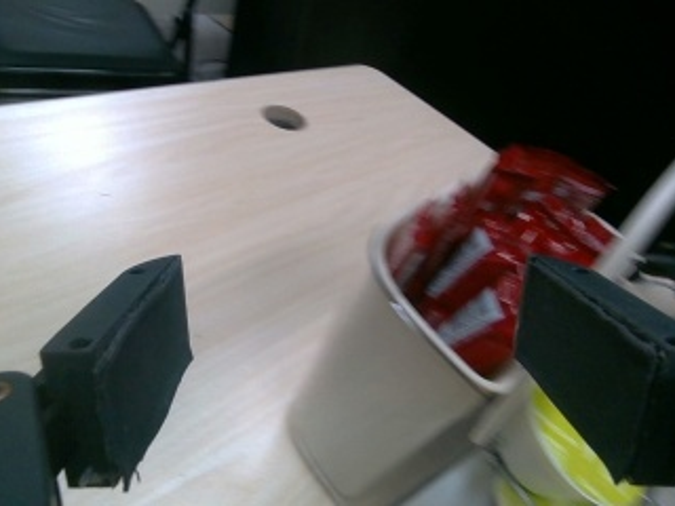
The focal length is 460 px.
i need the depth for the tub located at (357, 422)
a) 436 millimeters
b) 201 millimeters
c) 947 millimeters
b) 201 millimeters
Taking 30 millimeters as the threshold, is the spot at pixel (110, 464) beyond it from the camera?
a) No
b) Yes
b) Yes
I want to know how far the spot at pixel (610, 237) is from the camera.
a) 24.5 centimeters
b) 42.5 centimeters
a) 24.5 centimeters
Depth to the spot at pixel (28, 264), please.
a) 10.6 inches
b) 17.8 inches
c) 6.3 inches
a) 10.6 inches
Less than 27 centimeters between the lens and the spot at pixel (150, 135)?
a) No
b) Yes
a) No
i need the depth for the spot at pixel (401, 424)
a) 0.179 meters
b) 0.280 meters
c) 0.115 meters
a) 0.179 meters
